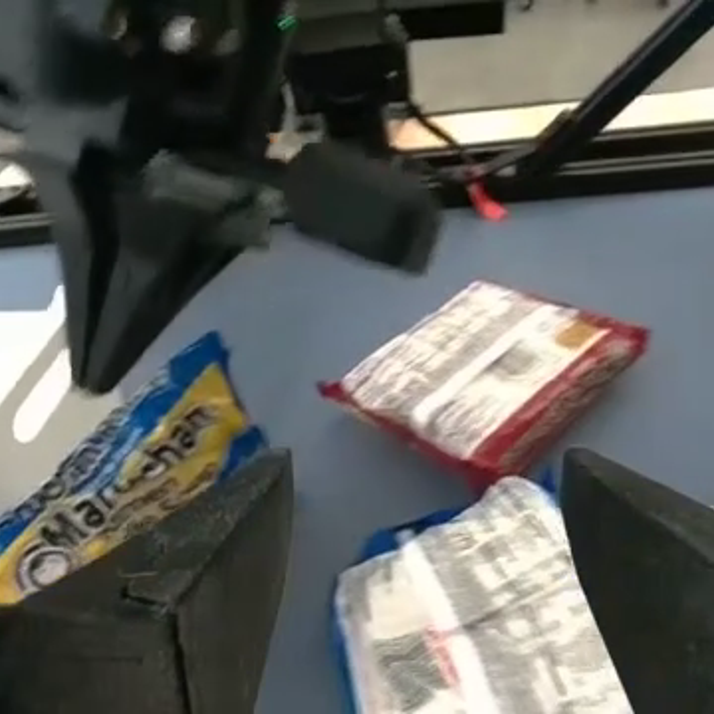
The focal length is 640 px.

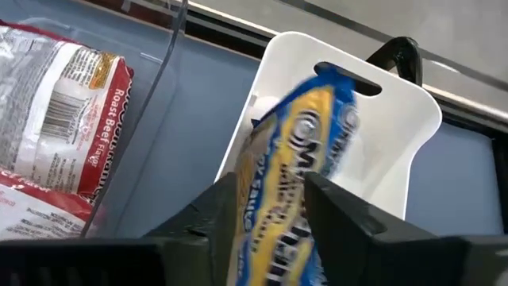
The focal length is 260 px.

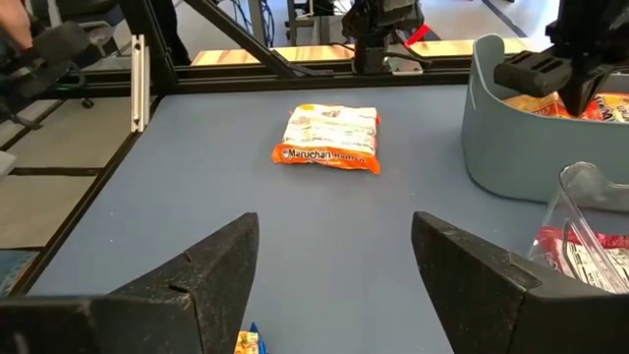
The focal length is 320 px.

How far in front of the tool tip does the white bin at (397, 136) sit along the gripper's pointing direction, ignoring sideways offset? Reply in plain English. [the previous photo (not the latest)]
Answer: 97 mm more.
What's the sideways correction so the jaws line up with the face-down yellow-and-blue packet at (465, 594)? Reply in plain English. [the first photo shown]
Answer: For the face-down yellow-and-blue packet at (465, 594): 24 mm right.
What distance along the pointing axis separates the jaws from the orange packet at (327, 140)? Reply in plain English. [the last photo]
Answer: Something like 281 mm.
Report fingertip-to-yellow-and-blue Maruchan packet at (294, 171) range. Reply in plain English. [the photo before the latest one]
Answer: Approximately 10 mm.
